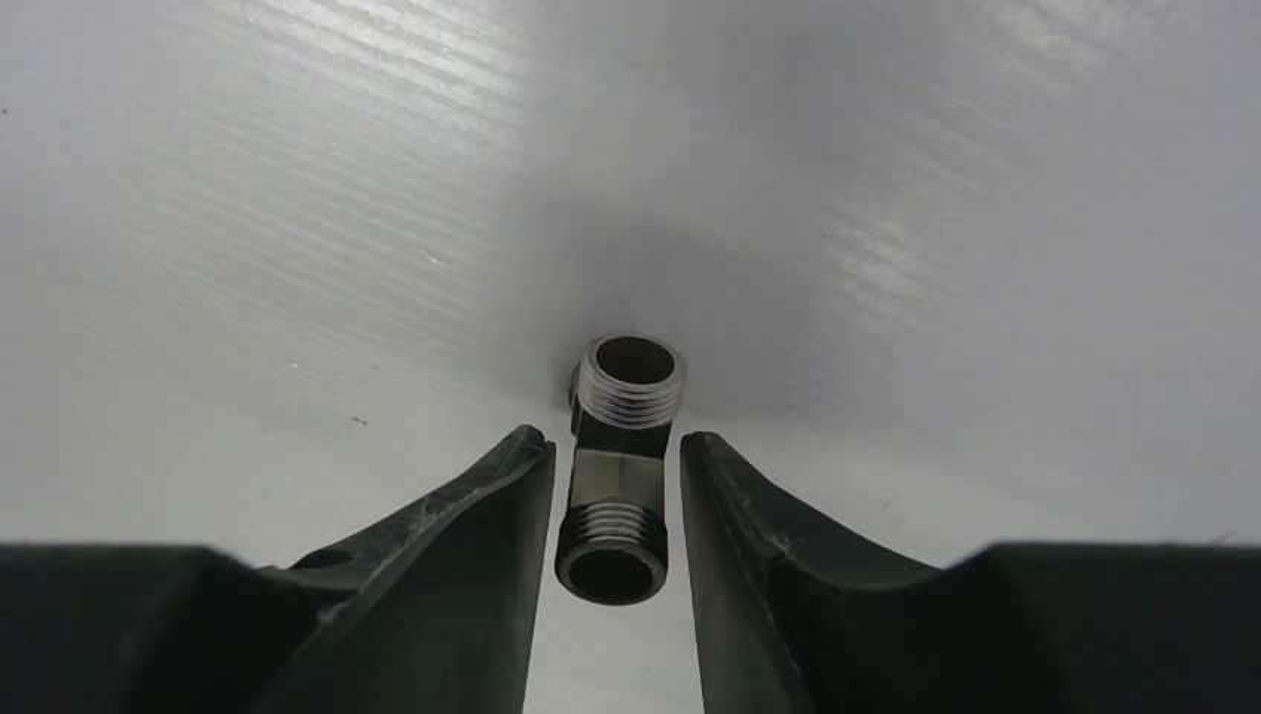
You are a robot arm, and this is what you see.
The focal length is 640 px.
[request] Find the distance between the metal fitting at (x=628, y=375) and the camera.
[reply] 13.8 cm
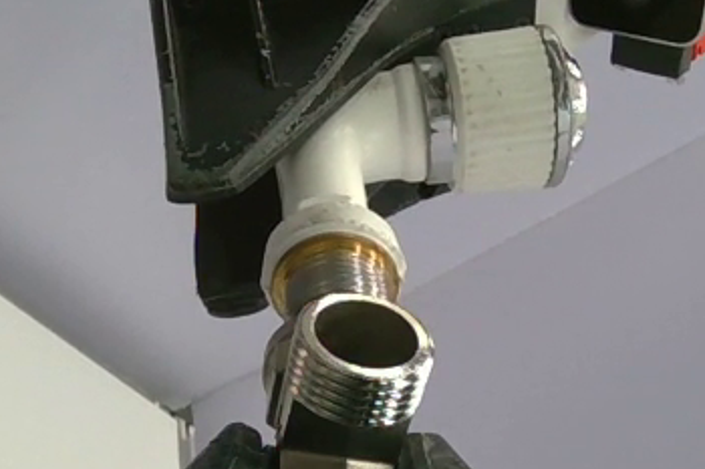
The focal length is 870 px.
[request] Find the distance between the ribbed white knob at (x=514, y=143) and the camera.
[reply] 19.8 cm
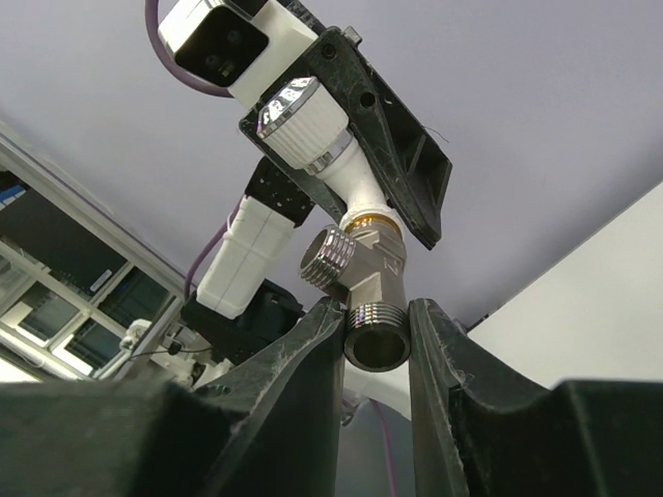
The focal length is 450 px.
[request] Find the distance between the ribbed white knob at (x=305, y=119) and the camera.
[reply] 19.8 cm
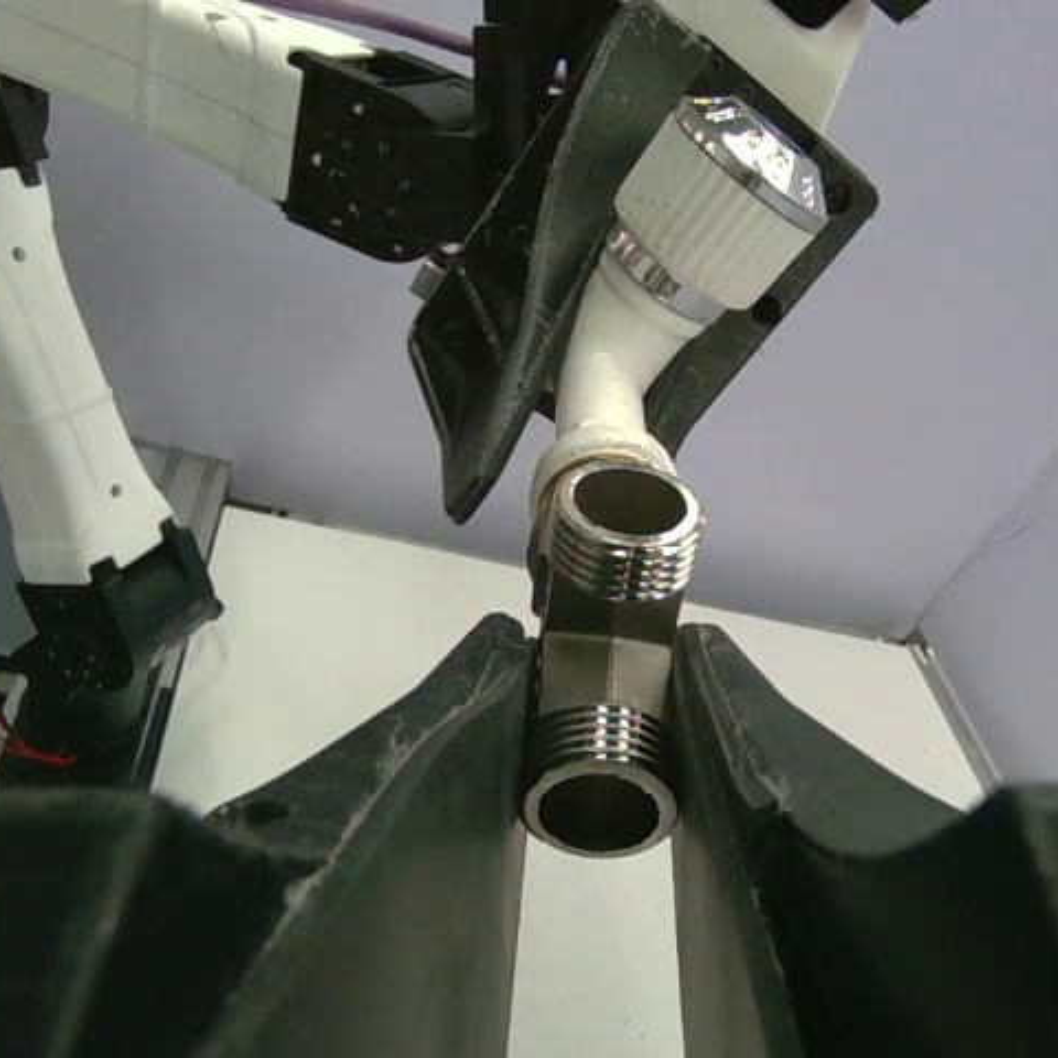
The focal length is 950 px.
[request] Find the distance between the ribbed white knob at (x=717, y=197) and the camera.
[reply] 18.4 cm
